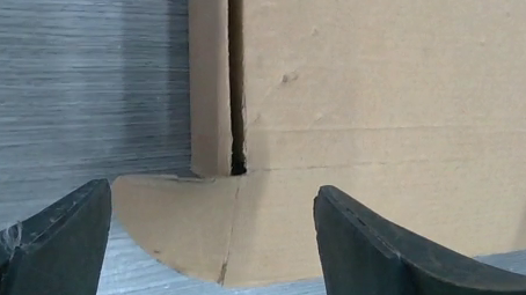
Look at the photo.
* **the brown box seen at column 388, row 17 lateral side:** right
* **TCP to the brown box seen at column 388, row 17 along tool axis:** 90 mm
